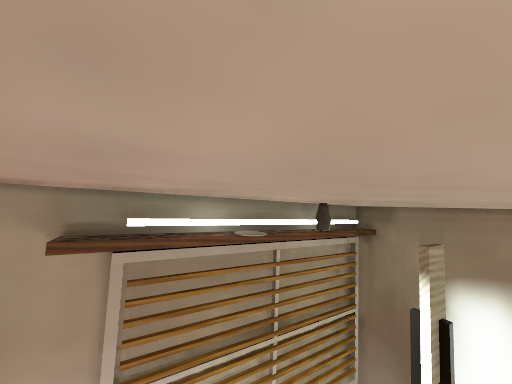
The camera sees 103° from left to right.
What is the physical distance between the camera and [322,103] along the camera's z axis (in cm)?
10.3

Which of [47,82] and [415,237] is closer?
[47,82]

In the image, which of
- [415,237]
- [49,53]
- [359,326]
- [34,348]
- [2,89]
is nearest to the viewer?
[49,53]

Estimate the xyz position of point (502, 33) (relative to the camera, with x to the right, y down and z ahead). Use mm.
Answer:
(73, -47, 60)

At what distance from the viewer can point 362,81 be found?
85mm

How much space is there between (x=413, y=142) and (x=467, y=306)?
195.7 centimetres

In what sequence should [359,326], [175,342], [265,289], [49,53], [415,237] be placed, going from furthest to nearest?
1. [359,326]
2. [415,237]
3. [265,289]
4. [175,342]
5. [49,53]

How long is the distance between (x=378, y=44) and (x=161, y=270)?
1.306 meters

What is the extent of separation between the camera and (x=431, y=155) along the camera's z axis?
18.6cm

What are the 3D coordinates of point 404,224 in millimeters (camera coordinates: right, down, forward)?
(1262, 276, 1714)

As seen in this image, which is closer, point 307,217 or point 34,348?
point 34,348

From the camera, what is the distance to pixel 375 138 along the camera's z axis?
149mm

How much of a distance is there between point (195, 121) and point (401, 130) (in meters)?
0.136

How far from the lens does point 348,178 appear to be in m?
0.338

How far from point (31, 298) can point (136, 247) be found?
0.481m

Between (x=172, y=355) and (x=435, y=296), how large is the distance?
1.595m

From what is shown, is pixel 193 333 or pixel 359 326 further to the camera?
pixel 359 326

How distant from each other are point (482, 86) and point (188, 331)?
1.358m

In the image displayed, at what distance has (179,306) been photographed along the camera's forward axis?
1.174 meters

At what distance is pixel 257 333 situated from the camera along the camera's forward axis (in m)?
1.433

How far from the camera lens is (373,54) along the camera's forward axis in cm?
7.0

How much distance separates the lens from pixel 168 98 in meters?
0.105

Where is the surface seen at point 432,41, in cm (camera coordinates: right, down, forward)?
(5.6, -4.7, 6.4)
